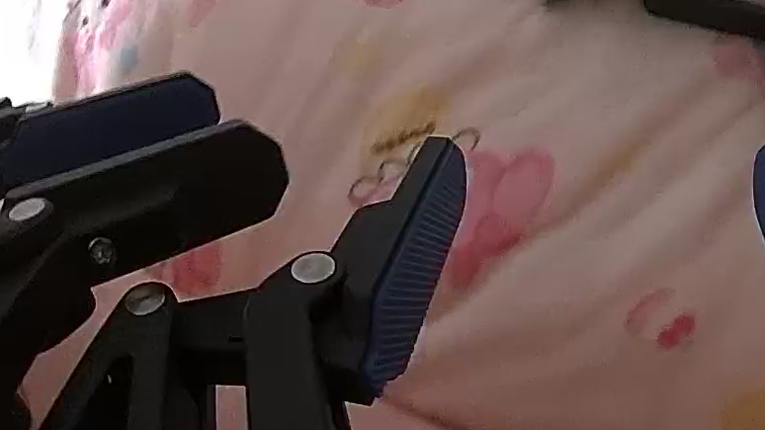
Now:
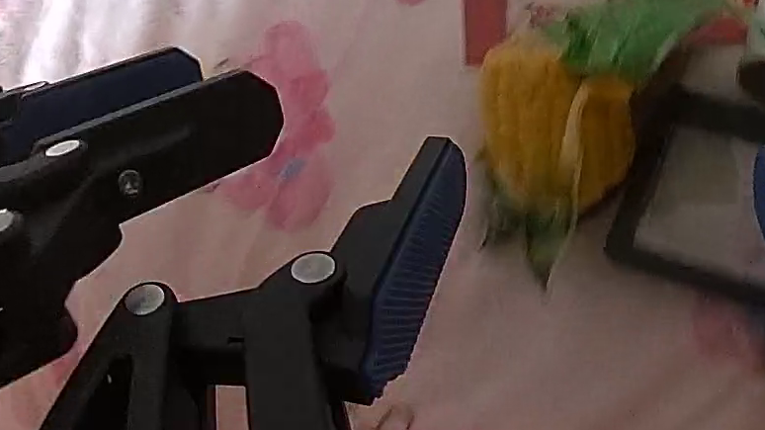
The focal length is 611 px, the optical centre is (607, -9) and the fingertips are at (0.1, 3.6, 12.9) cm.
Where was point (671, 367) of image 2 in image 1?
[698, 79]
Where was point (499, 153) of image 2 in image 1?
out of view
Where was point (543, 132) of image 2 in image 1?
out of view
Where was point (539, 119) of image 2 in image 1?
out of view
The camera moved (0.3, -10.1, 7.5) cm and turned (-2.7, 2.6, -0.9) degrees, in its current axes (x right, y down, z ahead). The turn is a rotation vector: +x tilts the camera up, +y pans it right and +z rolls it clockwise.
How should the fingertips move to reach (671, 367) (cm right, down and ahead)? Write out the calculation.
In image 1: (698, 79)
Lens distortion: too large to triangulate
Estimated depth ≈ 17.9 cm
Right of the camera ≈ 2.2 cm
Down from the camera ≈ 12.8 cm
From the fingertips = (right, down, depth) − fingertips = (2.2, 12.8, 17.9) − (0.1, 3.6, 12.9) = (2.1, 9.2, 5.0) cm
Between the fingers? no
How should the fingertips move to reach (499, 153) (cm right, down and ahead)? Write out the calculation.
In image 1: out of view, so can't triangulate
Estimated depth ≈ 19.0 cm
Right of the camera ≈ -3.5 cm
Down from the camera ≈ 5.2 cm
From the fingertips = (right, down, depth) − fingertips = (-3.5, 5.2, 19.0) − (0.1, 3.6, 12.9) = (-3.6, 1.6, 6.1) cm
Between the fingers? no
